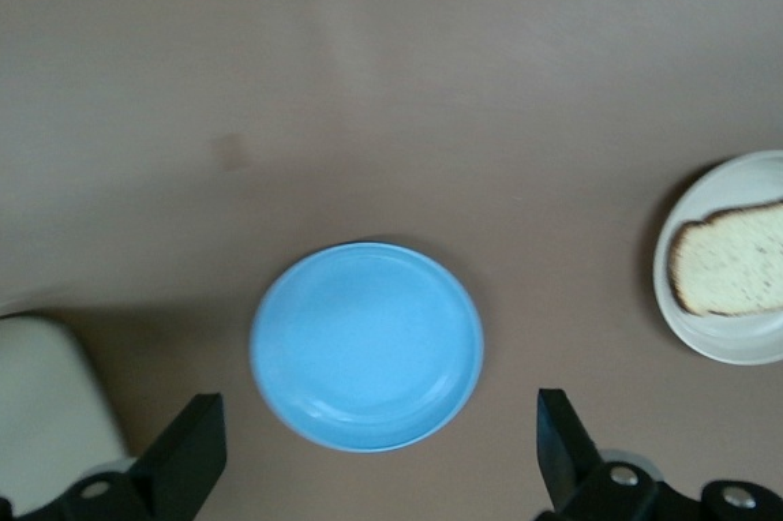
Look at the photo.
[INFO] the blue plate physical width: 201 millimetres
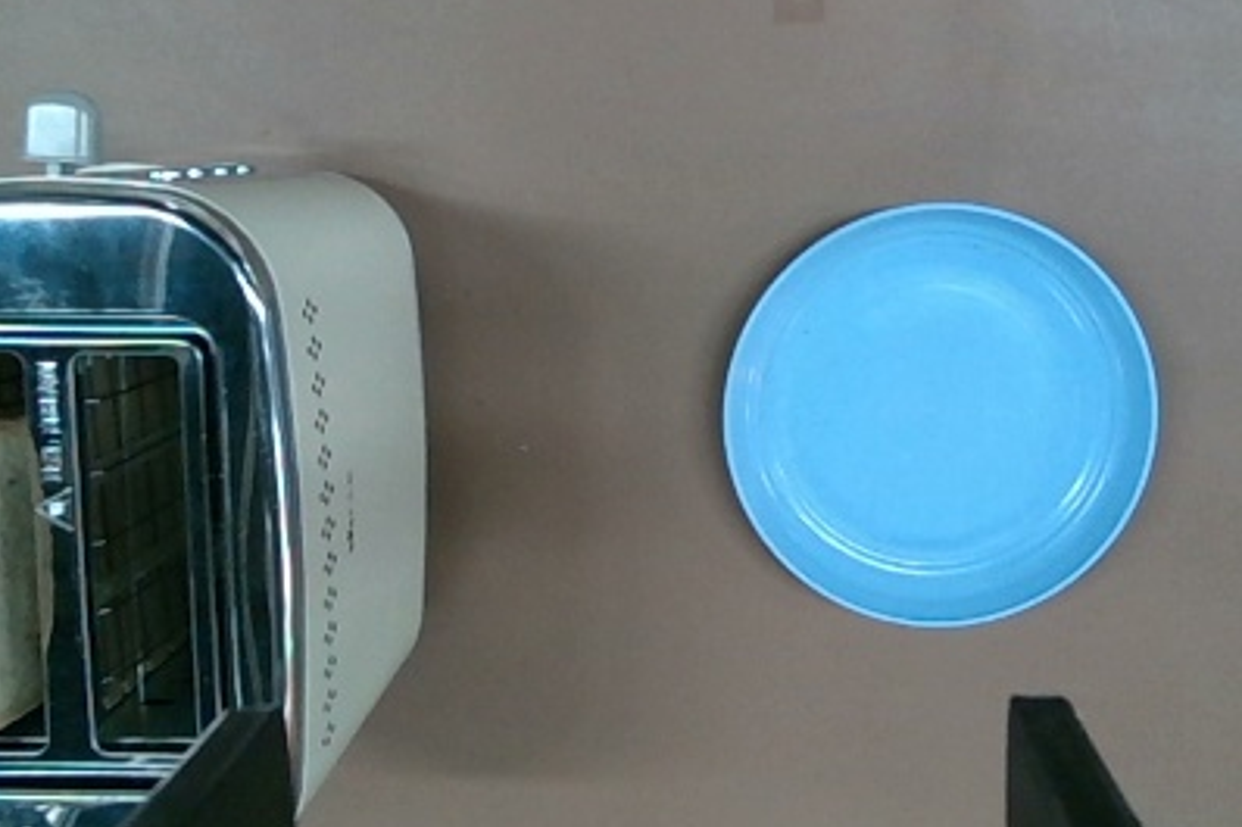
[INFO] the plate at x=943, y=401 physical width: 196 millimetres
